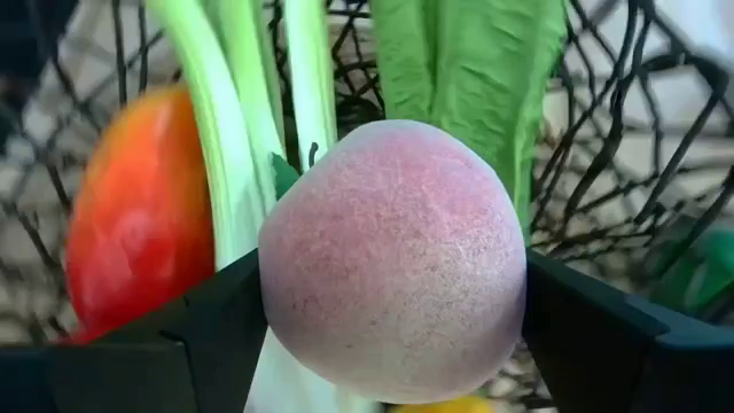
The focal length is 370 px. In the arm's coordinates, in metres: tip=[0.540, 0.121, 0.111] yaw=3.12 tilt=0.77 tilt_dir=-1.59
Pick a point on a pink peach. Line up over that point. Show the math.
Pink peach: pixel (393, 259)
Where the gripper would land: (402, 271)
Error right in the image ≈ -0.004 m
Error up in the image ≈ -0.005 m (measured in the arm's xy plane; from this camera angle, the point appears above the landing spot)
Image right, in the arm's axes = (cos(yaw), sin(yaw)) = (cos(3.12), sin(3.12)) = (-1.000, 0.022)
Image up, in the arm's axes = (-sin(yaw), cos(yaw)) = (-0.022, -1.000)
Move = error right × image right + error up × image up = -0.004 × (-1.000, 0.022) + (-0.005) × (-0.022, -1.000) = (0.004, 0.005) m
Goal = tip + move = (0.540, 0.121) + (0.004, 0.005) = (0.544, 0.126) m
Distance to move = √(0.004² + 0.005²) = 0.006 m
Lined up already (within 0.02 m)? 0.006 < 0.02, so yes
